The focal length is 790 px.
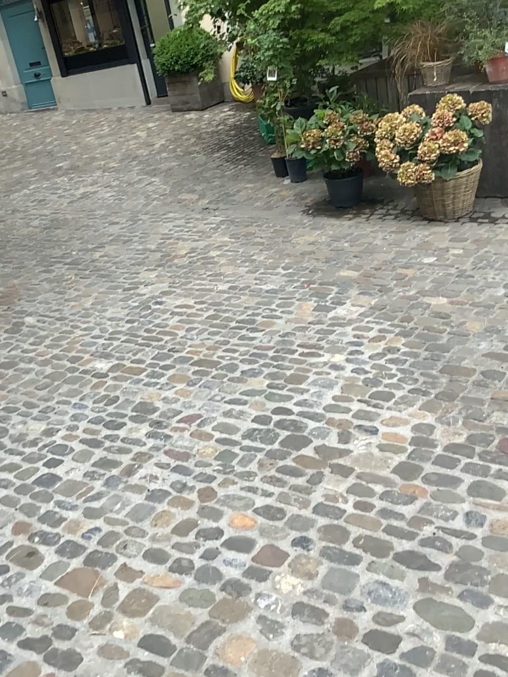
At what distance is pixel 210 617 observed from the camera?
7.17ft

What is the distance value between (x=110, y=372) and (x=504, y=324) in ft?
5.91

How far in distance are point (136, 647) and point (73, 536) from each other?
588 millimetres

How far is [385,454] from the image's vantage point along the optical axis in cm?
277

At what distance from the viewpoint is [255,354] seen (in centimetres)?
365

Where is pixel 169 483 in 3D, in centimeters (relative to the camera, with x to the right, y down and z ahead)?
(-30, 51, 279)

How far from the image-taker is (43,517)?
8.96ft

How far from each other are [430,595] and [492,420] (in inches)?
35.0

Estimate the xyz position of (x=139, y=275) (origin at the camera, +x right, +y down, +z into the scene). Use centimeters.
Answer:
(-72, -39, 494)

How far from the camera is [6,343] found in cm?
428

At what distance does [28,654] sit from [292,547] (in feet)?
2.60

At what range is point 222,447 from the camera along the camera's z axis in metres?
2.96

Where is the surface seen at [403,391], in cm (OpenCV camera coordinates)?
(59, 21, 315)

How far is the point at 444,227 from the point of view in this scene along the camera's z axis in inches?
193

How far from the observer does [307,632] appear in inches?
82.2

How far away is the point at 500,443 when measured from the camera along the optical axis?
272 centimetres

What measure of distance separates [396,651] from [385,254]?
2.94 m
